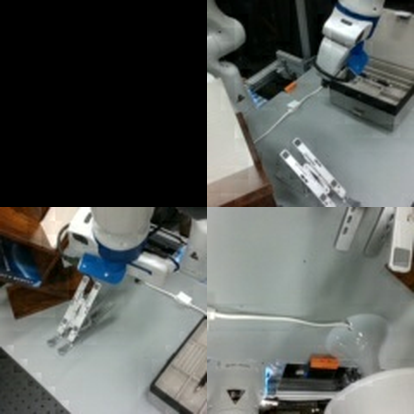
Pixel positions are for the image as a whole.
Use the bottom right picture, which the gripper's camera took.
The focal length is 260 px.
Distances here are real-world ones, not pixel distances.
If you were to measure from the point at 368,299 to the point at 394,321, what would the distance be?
84 millimetres

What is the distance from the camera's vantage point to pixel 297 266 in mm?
378

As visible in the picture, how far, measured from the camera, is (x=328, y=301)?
1.408 ft

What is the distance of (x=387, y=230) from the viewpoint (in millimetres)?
363

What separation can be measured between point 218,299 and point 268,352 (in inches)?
5.54

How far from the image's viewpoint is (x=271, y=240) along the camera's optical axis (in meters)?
0.347

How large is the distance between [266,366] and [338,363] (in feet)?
0.489

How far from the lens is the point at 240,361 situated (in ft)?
1.597

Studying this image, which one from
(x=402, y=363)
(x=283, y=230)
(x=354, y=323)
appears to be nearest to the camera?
(x=283, y=230)

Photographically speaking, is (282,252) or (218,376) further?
(218,376)

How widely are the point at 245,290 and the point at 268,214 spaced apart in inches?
4.66

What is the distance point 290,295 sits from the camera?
41.0 centimetres

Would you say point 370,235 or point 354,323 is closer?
point 370,235

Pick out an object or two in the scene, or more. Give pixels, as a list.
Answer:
- cable (271, 318)

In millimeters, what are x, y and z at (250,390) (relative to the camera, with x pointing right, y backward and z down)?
(-135, -522, 143)

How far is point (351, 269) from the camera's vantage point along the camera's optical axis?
397 millimetres

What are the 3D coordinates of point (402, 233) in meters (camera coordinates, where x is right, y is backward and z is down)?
(0.073, -0.230, -0.074)

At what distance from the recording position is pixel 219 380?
50.8 centimetres
